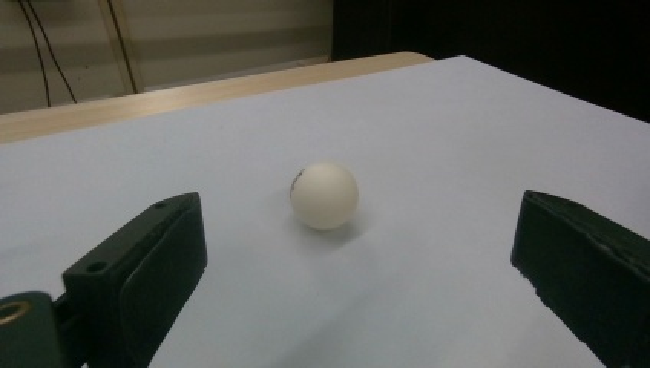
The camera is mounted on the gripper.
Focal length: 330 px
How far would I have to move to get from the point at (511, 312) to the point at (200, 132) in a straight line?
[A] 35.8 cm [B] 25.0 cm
[B] 25.0 cm
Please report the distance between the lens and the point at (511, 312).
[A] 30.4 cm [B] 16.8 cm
[B] 16.8 cm
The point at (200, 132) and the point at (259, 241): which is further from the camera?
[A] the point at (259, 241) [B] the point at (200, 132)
[B] the point at (200, 132)
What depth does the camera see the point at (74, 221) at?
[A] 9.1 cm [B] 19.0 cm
[B] 19.0 cm
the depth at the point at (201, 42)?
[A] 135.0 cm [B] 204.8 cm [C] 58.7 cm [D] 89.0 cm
[A] 135.0 cm
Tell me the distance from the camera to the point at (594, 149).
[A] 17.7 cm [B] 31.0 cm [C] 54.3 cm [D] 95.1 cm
[B] 31.0 cm
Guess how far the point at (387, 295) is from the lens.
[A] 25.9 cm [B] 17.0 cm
[B] 17.0 cm
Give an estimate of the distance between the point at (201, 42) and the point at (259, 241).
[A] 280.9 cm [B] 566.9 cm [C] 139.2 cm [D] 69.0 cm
[C] 139.2 cm
